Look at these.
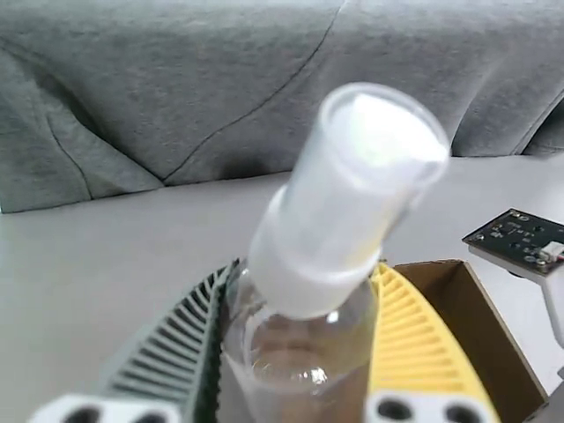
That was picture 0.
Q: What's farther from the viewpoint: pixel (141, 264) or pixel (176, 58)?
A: pixel (141, 264)
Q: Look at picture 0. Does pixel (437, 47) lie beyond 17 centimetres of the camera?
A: yes
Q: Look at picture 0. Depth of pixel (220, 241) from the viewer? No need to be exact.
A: 36 centimetres
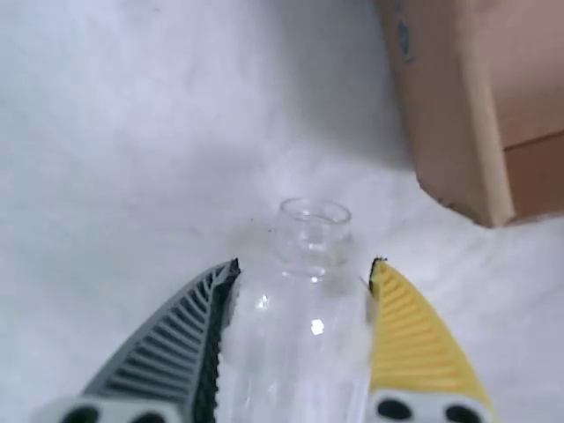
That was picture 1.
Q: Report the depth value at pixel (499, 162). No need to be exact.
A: 7 centimetres
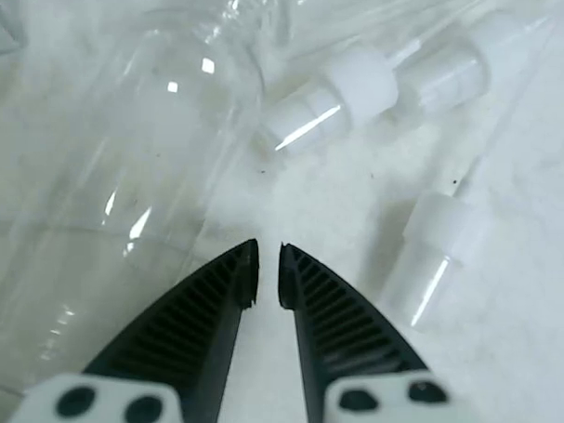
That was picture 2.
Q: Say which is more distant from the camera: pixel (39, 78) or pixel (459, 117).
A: pixel (459, 117)
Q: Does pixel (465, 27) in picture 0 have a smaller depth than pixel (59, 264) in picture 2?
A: no
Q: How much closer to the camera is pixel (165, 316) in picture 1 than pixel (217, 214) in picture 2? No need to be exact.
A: 4 centimetres
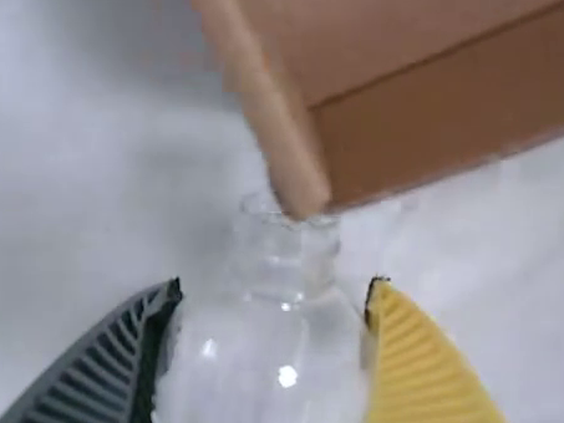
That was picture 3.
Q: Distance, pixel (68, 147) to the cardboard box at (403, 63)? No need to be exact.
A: 7 centimetres
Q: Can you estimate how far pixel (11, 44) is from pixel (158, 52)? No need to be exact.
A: 3 centimetres
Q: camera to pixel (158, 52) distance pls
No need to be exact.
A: 11 centimetres
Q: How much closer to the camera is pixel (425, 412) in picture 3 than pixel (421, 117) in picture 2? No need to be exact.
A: 5 centimetres
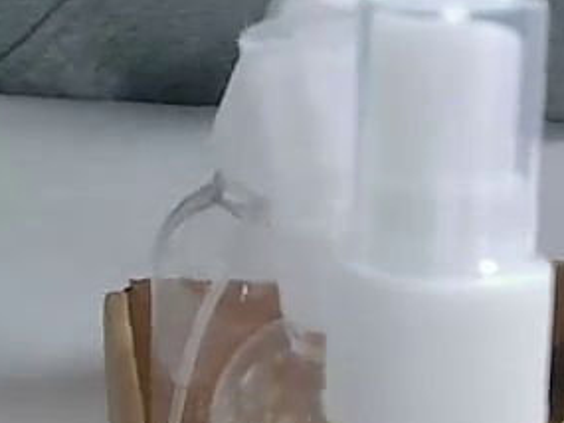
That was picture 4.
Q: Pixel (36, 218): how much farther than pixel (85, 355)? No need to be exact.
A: 6 centimetres
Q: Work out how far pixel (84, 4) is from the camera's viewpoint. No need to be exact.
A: 36 centimetres
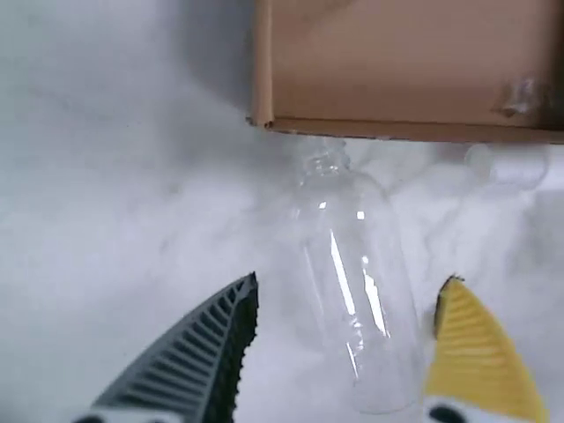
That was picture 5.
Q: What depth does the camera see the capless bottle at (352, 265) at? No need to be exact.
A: 18 centimetres
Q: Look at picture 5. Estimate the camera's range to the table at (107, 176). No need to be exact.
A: 17 centimetres
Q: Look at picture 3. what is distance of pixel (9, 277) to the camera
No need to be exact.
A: 13 centimetres
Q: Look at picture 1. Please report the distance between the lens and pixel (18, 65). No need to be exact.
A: 13 centimetres
